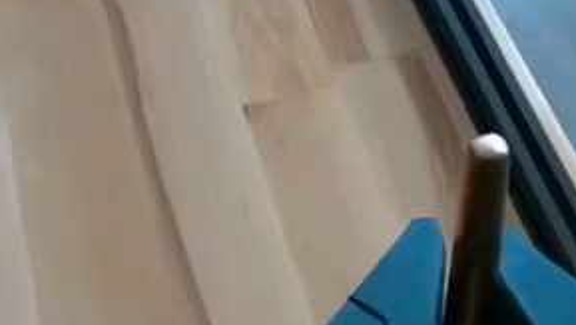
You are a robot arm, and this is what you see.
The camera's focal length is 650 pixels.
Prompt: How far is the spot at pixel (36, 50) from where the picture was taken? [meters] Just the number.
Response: 0.294

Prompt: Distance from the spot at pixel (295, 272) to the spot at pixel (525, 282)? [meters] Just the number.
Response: 0.182

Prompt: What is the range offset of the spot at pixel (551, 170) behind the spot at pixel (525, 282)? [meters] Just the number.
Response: 0.193

